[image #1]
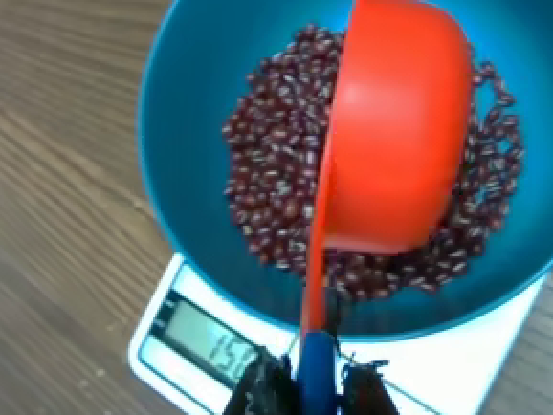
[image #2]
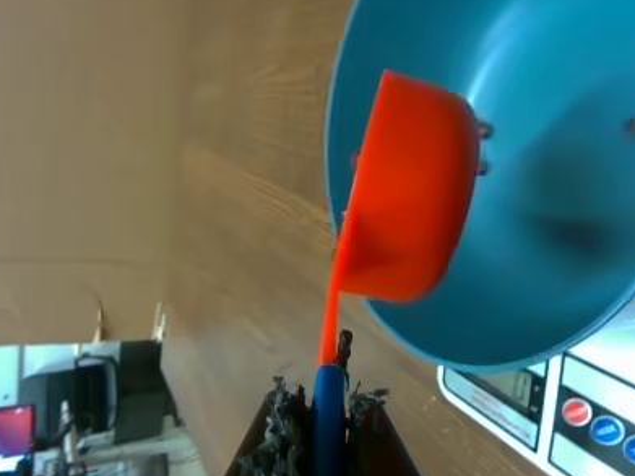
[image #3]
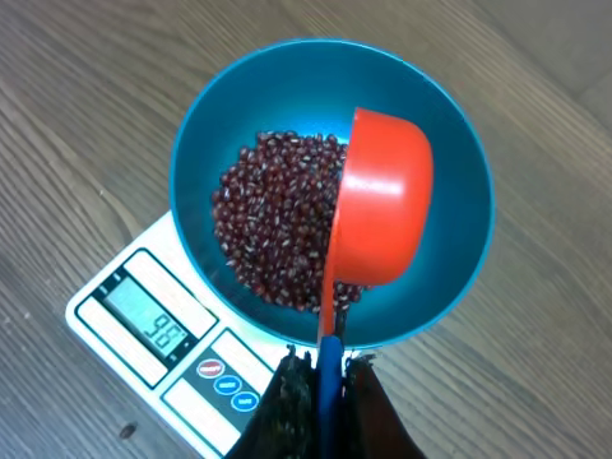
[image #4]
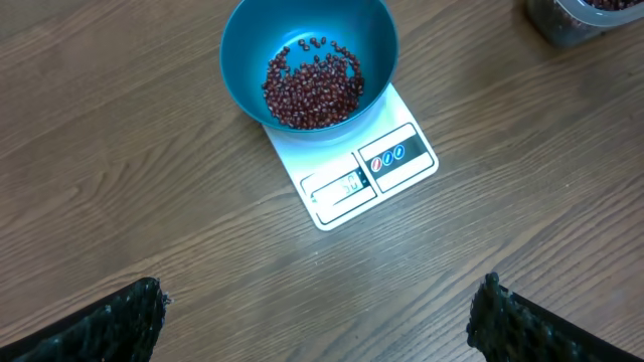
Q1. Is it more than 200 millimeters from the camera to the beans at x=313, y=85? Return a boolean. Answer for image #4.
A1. True

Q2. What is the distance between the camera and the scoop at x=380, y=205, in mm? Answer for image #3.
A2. Approximately 129 millimeters.

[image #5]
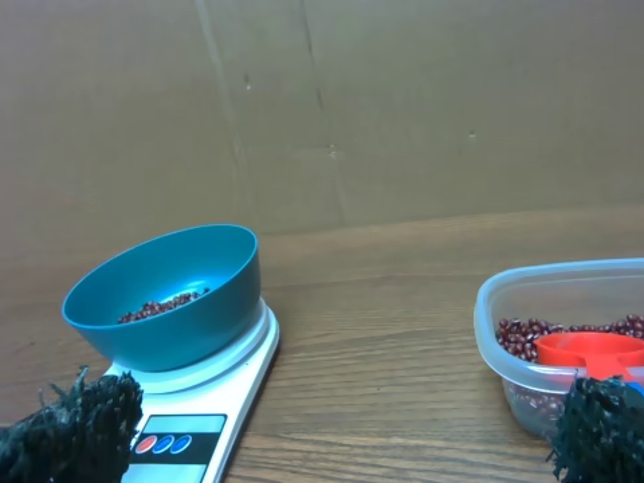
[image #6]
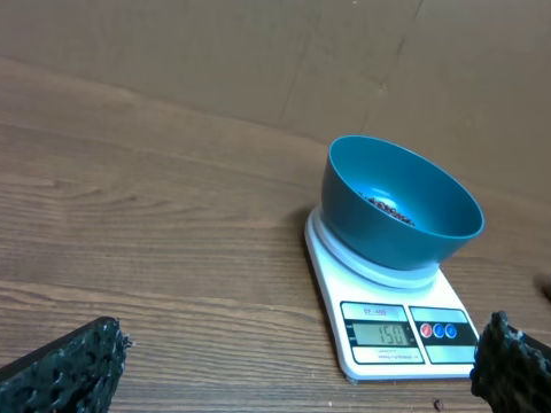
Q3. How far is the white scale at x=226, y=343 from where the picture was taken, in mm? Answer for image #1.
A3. Roughly 290 millimeters from the viewpoint.

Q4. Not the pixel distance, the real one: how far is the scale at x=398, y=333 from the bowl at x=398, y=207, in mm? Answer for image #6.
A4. My estimate is 171 millimeters.

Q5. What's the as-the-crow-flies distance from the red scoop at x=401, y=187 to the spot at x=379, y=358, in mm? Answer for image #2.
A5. My estimate is 278 millimeters.

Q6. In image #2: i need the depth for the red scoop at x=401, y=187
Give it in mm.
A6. It's roughly 123 millimeters from the lens.

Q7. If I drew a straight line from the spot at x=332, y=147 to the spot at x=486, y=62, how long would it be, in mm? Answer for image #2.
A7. Roughly 80 millimeters in a straight line.

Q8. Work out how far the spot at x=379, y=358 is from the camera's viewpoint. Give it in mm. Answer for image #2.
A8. 381 millimeters.

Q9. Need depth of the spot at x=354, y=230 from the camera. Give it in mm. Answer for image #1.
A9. It's roughly 134 millimeters from the lens.

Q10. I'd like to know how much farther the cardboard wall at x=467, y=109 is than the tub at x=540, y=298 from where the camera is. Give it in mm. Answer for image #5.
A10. That's about 225 millimeters.

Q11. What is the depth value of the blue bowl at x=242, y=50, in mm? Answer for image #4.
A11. The camera is 338 millimeters from the blue bowl at x=242, y=50.

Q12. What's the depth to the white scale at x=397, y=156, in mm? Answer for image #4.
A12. Close to 361 millimeters.

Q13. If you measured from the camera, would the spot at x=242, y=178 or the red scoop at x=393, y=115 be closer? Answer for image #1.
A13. The red scoop at x=393, y=115, by the look of it.

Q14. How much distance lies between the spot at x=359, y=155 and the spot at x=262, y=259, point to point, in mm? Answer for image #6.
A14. It comes to 169 millimeters.

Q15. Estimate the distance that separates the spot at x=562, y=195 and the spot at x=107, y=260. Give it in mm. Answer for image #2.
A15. Somewhere around 880 millimeters.

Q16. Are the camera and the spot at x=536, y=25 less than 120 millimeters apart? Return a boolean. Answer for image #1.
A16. False

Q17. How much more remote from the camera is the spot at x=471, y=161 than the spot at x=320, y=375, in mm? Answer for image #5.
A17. Just about 194 millimeters.

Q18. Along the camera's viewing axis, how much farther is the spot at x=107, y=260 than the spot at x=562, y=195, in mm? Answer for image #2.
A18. Roughly 741 millimeters farther from the camera.

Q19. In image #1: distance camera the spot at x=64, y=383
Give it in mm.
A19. Roughly 337 millimeters.

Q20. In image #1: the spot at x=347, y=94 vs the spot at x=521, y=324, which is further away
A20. The farther one is the spot at x=521, y=324.

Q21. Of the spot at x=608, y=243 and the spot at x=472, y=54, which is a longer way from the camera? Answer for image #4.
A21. The farther one is the spot at x=472, y=54.

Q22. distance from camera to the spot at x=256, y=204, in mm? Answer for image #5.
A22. Somewhere near 684 millimeters.

